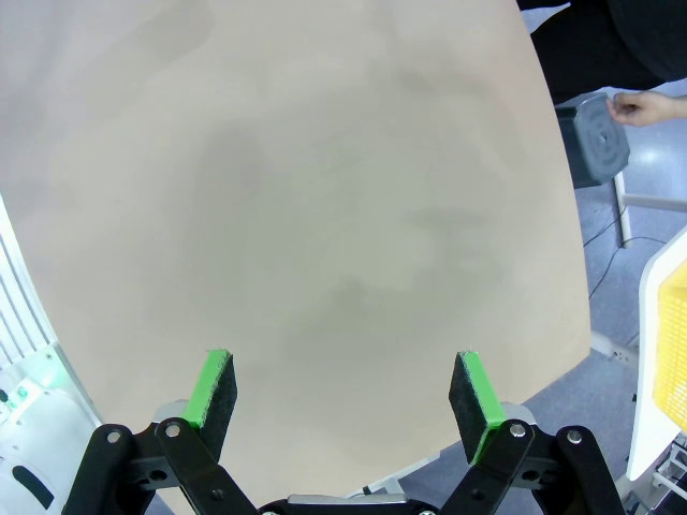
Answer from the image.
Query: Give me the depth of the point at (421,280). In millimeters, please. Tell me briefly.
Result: The distance from the camera to the point at (421,280) is 387 mm.
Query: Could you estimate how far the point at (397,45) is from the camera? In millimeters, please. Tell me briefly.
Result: Relative to the camera, the point at (397,45) sits at a depth of 336 mm.
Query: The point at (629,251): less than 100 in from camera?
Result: Yes.
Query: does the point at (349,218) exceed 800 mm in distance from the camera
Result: No.
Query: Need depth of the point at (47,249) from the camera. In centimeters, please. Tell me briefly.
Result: In this image, the depth of the point at (47,249) is roughly 28.8 cm.
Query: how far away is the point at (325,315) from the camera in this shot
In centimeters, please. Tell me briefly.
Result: From the lens, the point at (325,315) is about 36.9 cm away.
